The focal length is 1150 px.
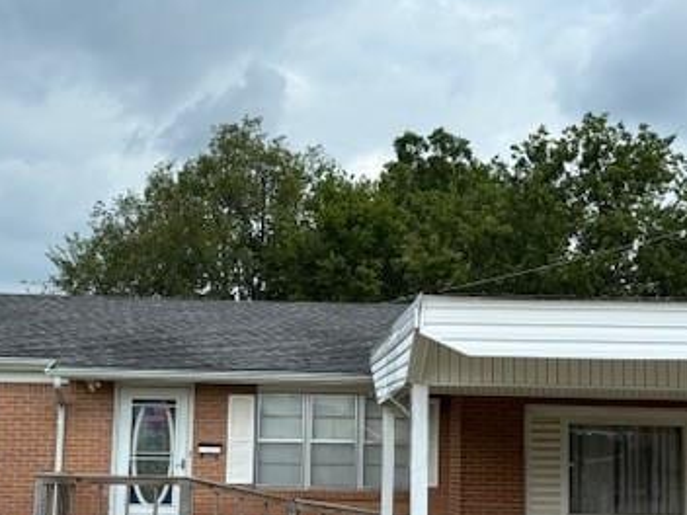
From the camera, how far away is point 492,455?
14.1 m

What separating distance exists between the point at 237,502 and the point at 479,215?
19.7 meters

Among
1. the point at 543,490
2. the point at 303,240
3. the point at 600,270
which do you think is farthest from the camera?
the point at 303,240

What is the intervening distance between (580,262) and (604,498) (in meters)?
17.6

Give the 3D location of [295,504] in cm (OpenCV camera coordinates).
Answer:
(-56, 290, 1340)

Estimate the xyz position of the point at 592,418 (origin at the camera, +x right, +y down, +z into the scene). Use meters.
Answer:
(3.09, 2.00, 14.19)

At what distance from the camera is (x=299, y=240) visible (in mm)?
39122

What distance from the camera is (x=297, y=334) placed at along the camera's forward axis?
1649 centimetres

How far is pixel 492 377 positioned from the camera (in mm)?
9048

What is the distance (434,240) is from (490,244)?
1.89m

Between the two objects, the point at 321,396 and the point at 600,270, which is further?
the point at 600,270

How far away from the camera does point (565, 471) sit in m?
14.0

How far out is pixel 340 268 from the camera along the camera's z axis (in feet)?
123

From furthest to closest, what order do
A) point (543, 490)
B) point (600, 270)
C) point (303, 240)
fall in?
point (303, 240), point (600, 270), point (543, 490)

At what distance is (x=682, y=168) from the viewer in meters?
33.9

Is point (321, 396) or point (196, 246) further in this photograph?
point (196, 246)

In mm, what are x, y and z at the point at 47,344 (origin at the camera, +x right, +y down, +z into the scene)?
(-3938, 1159, 15373)

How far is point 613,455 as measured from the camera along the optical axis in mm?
14176

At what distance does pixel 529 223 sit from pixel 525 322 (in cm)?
2435

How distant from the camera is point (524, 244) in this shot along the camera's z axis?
32.0 m

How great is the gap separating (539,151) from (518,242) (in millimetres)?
3923

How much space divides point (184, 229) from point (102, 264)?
3.71 metres
